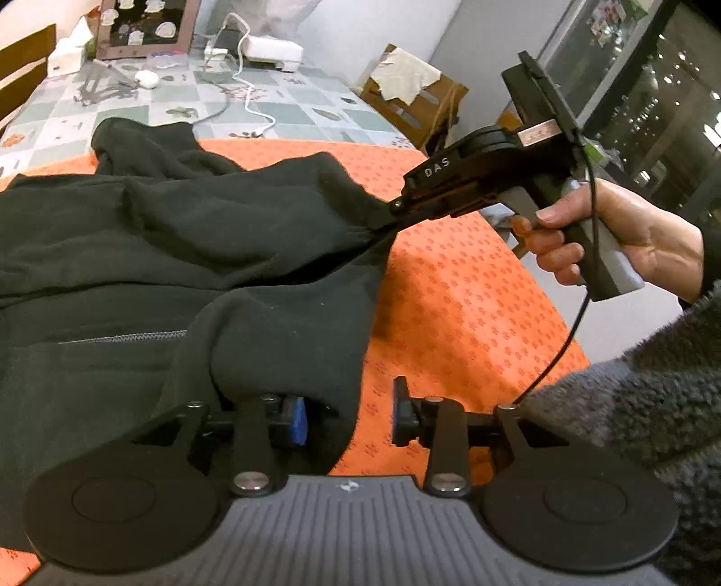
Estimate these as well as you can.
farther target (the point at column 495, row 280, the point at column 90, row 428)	point at column 495, row 280
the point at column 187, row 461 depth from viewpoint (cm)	6.1
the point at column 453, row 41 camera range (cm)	110.9
